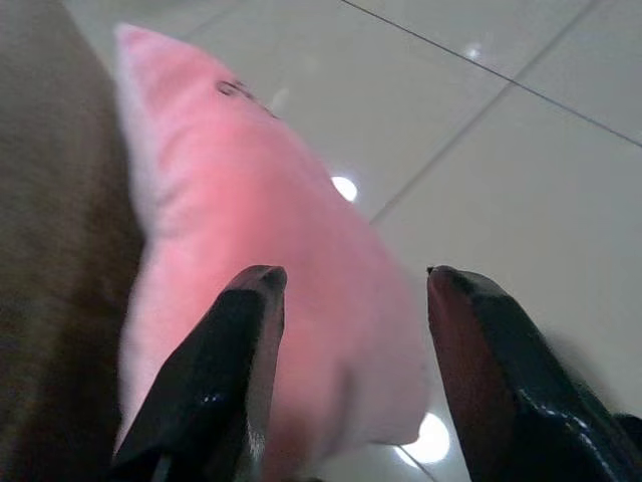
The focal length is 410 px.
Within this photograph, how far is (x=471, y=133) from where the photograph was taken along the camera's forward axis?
62.0cm

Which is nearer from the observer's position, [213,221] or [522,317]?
[522,317]

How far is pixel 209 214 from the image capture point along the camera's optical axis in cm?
16.6

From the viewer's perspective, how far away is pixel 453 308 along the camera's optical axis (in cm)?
8.6

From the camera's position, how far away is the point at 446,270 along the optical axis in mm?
98

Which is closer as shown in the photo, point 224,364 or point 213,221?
point 224,364

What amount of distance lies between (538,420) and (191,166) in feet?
0.521

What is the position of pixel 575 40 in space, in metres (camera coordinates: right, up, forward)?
(0.436, 0.345, 0.712)

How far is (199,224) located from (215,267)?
2.2 centimetres

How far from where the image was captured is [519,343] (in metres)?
0.066

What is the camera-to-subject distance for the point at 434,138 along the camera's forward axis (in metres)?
0.616

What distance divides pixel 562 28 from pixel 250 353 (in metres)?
0.894

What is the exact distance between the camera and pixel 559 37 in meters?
0.719

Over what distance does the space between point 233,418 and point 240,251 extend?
0.336 feet

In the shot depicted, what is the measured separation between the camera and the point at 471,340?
0.245 feet

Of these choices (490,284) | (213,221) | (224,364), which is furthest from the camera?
(213,221)

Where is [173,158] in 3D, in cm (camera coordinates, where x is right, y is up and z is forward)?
(-6.7, 3.6, 18.3)

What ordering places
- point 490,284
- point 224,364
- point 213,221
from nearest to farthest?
point 224,364 → point 490,284 → point 213,221

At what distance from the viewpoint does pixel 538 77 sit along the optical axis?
2.210ft

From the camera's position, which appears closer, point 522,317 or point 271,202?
point 522,317

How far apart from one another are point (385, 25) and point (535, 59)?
265mm

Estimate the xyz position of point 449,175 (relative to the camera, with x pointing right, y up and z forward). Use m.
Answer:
(0.178, 0.091, 0.582)

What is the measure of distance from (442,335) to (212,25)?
837 millimetres
